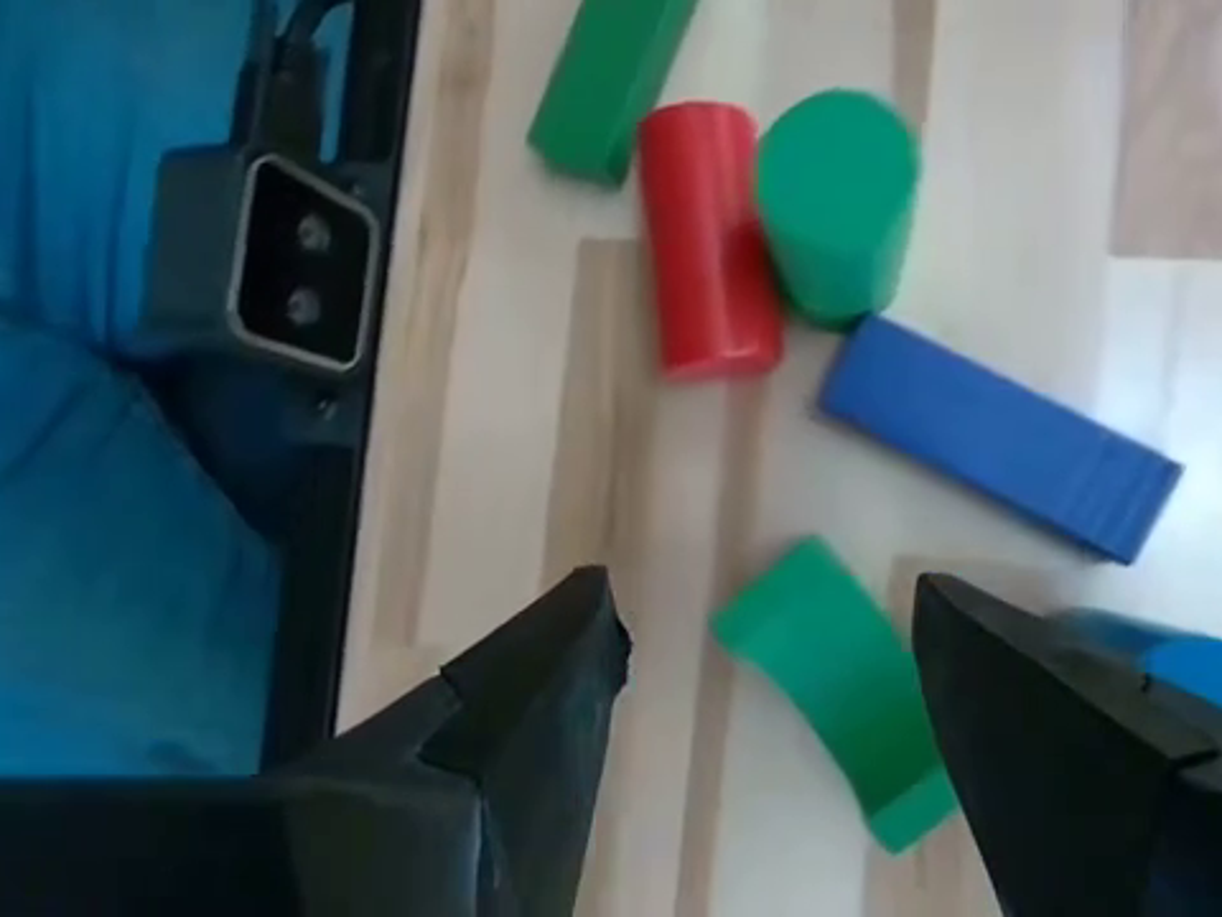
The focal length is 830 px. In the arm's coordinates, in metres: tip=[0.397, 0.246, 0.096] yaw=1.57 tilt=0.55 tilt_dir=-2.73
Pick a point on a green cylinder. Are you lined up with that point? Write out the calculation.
Green cylinder: at (838, 154)
Spot straight below the gripper: (819, 594)
Offset right in the picture ≈ 0.008 m
Offset up in the picture ≈ 0.077 m
Picture right, in the arm's axes = (cos(yaw), sin(yaw)) = (cos(1.57), sin(1.57)) = (0.001, 1.000)
Picture up, in the arm's axes = (-sin(yaw), cos(yaw)) = (-1.000, 0.001)
Move = offset right × picture right + offset up × picture up = 0.008 × (0.001, 1.000) + 0.077 × (-1.000, 0.001) = (-0.077, 0.008) m
Target = tip + move = (0.397, 0.246) + (-0.077, 0.008) = (0.320, 0.254) m
Length of the move = √((-0.077)² + 0.008²) = 0.077 m
Lined up (within 0.02 m)? 0.077 ≥ 0.02, so no
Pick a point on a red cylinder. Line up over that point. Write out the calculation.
Red cylinder: at (719, 317)
Spot straight below the gripper: (819, 594)
Offset right in the picture ≈ -0.020 m
Offset up in the picture ≈ 0.060 m
Picture right, in the arm's axes = (cos(yaw), sin(yaw)) = (cos(1.57), sin(1.57)) = (0.001, 1.000)
Picture up, in the arm's axes = (-sin(yaw), cos(yaw)) = (-1.000, 0.001)
Move = offset right × picture right + offset up × picture up = -0.020 × (0.001, 1.000) + 0.060 × (-1.000, 0.001) = (-0.060, -0.020) m
Target = tip + move = (0.397, 0.246) + (-0.060, -0.020) = (0.337, 0.226) m
Length of the move = √((-0.060)² + (-0.020)²) = 0.063 m
Already lined up (within 0.02 m)? 0.063 ≥ 0.02, so no
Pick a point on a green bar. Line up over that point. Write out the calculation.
Green bar: at (612, 67)
Spot straight below the gripper: (819, 594)
Offset right in the picture ≈ -0.049 m
Offset up in the picture ≈ 0.128 m
Picture right, in the arm's axes = (cos(yaw), sin(yaw)) = (cos(1.57), sin(1.57)) = (0.001, 1.000)
Picture up, in the arm's axes = (-sin(yaw), cos(yaw)) = (-1.000, 0.001)
Move = offset right × picture right + offset up × picture up = -0.049 × (0.001, 1.000) + 0.128 × (-1.000, 0.001) = (-0.128, -0.049) m
Target = tip + move = (0.397, 0.246) + (-0.128, -0.049) = (0.269, 0.197) m
Length of the move = √((-0.128)² + (-0.049)²) = 0.137 m
Already lined up (within 0.02 m)? 0.137 ≥ 0.02, so no
